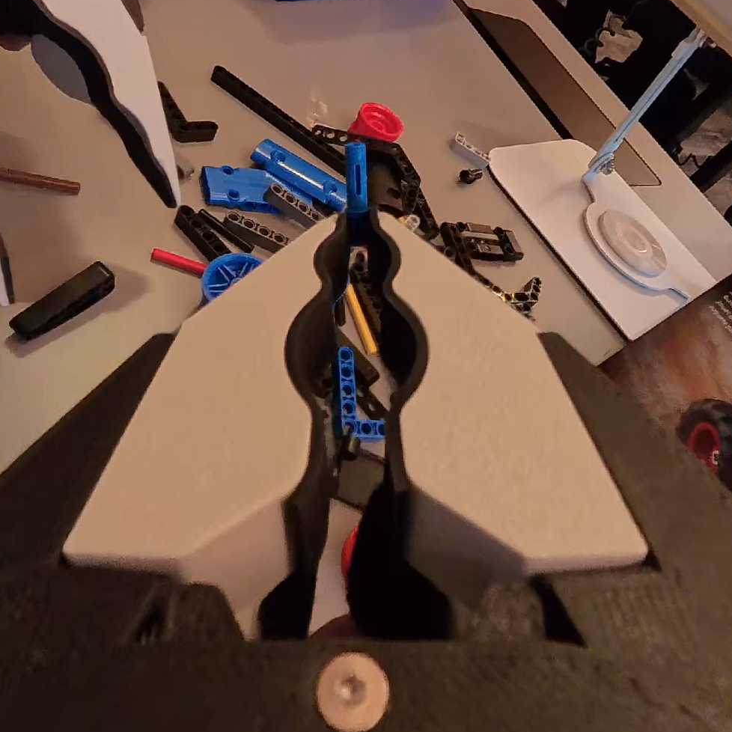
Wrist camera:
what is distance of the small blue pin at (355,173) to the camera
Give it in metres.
Approx. 0.138 metres
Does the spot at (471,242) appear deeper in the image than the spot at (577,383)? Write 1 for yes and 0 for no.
1
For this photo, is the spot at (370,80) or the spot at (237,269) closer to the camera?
The spot at (237,269)
